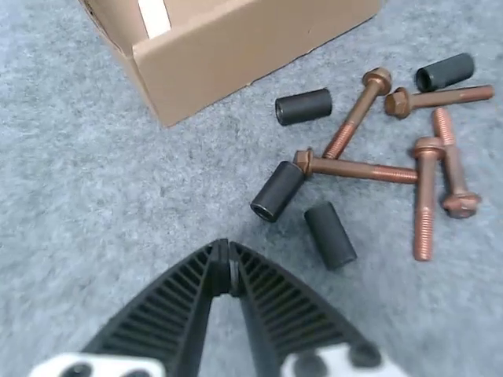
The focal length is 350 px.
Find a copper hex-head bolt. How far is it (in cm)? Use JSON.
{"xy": [428, 149], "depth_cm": 21.5}
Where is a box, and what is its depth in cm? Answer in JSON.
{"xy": [221, 45], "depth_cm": 19.8}
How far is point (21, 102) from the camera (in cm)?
24.9
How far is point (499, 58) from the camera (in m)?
0.26
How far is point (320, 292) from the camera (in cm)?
19.9
